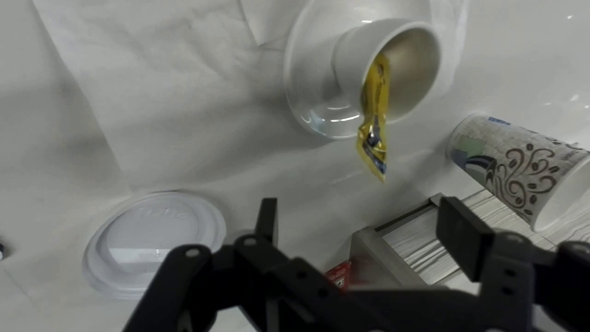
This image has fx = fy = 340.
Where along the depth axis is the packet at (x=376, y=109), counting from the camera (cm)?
Estimated at 19.1 centimeters.
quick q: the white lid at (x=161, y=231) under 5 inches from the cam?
No
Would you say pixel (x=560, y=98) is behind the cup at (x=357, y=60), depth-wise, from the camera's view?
Yes
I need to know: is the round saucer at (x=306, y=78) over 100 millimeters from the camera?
Yes
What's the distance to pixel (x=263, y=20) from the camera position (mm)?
Looks like 196 millimeters.
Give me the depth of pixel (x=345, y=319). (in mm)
Approximately 74 millimeters.
